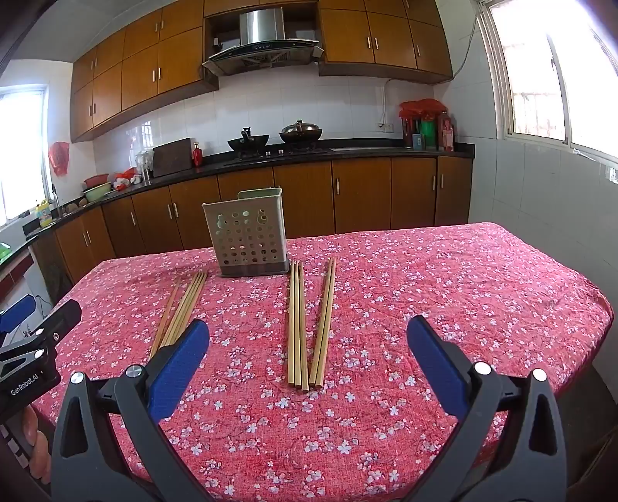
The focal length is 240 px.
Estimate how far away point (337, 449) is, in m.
0.144
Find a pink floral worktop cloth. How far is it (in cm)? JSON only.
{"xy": [254, 438], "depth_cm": 15.5}
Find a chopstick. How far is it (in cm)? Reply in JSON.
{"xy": [172, 295], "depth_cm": 35.9}
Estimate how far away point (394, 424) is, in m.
0.158
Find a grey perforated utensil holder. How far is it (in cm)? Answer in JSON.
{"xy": [247, 231], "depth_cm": 37.5}
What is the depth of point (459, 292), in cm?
30.7
